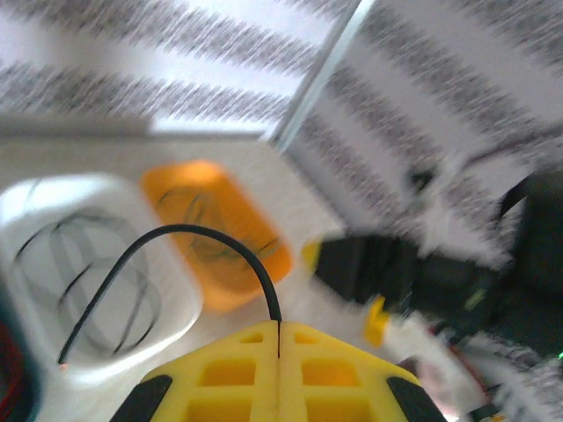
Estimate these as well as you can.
### quick q: the point at (373, 367) under 8.6 cm from the cam? Reply YES or NO.
YES.

### Distance from camera: which is greater, the point at (66, 396) or the point at (225, 294)?
The point at (225, 294), it's more distant.

### If I'm looking through this camera, how far away is the point at (93, 115)?
Maybe 58.8 cm.

### Tell me if the point at (173, 191) is nearer to the camera than 100 cm. Reply YES or NO.
YES.

### How far away from the viewer does the point at (26, 130) sit?
I'd estimate 53.7 cm.

### Compute the depth of the point at (491, 38) in camera coordinates.
That's 58.1 cm.

